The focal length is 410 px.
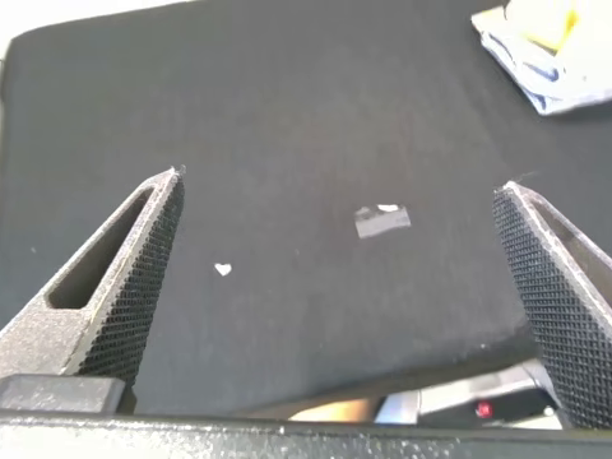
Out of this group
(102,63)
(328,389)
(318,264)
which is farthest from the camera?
(102,63)

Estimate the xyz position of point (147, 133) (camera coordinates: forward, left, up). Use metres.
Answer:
(0.534, 0.207, 0.126)

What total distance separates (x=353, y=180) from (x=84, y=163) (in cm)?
33.9

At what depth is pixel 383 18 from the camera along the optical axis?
0.62 m

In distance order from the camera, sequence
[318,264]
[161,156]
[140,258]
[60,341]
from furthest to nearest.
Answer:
1. [161,156]
2. [318,264]
3. [140,258]
4. [60,341]

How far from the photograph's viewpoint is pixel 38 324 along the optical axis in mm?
74

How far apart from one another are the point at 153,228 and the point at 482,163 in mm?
466

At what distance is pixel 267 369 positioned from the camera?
1.254 feet

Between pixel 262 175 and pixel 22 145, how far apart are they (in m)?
0.33

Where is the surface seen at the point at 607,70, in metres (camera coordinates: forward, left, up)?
(0.450, -0.331, 0.174)

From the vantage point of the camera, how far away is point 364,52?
1.923 ft

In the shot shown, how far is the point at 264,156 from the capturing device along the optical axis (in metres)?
0.51

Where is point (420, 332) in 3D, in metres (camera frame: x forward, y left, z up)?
(0.397, -0.110, -0.099)

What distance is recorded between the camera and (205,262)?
1.448 feet

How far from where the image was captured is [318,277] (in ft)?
1.40

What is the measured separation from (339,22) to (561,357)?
0.62 metres

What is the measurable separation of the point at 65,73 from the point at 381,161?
1.556 ft

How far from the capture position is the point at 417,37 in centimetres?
59.7

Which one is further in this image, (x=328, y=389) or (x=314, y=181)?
(x=314, y=181)

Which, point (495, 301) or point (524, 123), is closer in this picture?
point (495, 301)

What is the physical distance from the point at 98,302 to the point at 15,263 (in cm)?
46.8

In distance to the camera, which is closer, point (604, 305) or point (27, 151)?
point (604, 305)

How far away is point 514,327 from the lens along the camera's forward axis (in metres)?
0.40
